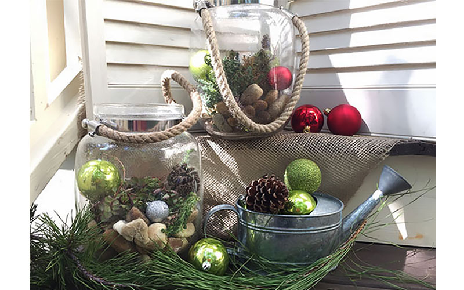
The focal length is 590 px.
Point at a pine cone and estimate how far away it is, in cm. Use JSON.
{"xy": [266, 195], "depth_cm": 88.9}
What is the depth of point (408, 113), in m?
1.10
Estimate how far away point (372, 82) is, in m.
1.15
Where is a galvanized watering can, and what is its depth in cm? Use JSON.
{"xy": [306, 228], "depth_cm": 88.3}
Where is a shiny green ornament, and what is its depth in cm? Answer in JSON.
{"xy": [98, 179], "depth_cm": 88.1}
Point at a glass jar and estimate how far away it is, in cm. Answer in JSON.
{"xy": [142, 180], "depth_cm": 90.2}
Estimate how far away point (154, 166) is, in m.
0.92
